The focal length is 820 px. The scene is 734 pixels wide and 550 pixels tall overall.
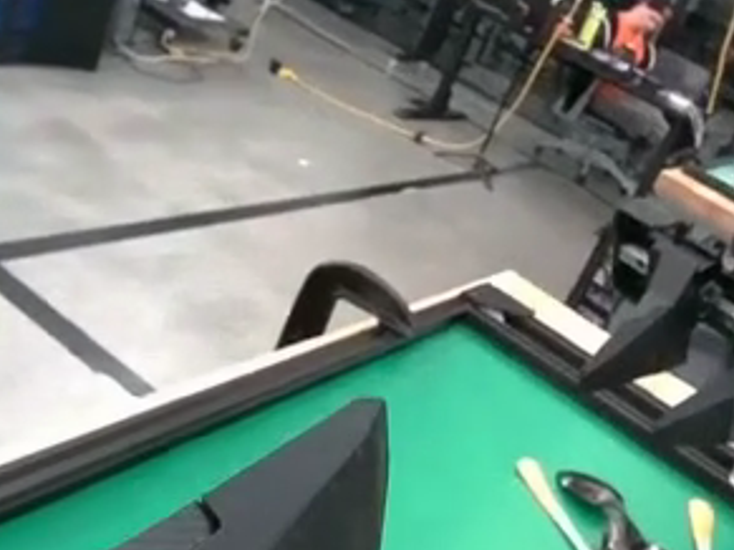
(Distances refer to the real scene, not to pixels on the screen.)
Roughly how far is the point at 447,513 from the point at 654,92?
3.55 metres

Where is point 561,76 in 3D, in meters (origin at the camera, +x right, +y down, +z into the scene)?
(1.118, -1.139, 4.610)

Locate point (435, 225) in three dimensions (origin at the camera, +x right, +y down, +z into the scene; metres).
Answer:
(0.278, -0.194, 3.253)

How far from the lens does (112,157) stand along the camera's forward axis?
277.8cm

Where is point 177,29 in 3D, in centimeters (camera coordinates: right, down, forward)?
(-85.8, -114.1, 400.4)

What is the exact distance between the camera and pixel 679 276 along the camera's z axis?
0.35 metres

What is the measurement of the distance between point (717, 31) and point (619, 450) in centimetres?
443.4

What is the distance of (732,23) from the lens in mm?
4275

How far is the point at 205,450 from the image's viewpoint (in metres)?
0.48

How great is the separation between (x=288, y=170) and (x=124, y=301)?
1240 mm

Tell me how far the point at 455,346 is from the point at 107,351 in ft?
4.46

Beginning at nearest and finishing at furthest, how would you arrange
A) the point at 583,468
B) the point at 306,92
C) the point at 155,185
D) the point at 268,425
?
the point at 268,425, the point at 583,468, the point at 155,185, the point at 306,92

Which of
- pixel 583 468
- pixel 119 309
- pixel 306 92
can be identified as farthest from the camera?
pixel 306 92

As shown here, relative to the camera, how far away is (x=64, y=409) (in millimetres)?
1695

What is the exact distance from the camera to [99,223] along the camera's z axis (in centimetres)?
237.4

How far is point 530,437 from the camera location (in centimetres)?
61.3

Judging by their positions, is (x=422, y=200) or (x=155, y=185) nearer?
(x=155, y=185)

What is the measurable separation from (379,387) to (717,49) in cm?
441.8

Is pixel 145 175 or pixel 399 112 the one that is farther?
pixel 399 112

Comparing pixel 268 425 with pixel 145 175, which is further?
pixel 145 175

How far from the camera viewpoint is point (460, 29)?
4734 mm

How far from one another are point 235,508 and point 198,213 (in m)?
2.63

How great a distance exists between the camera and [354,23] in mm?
5527
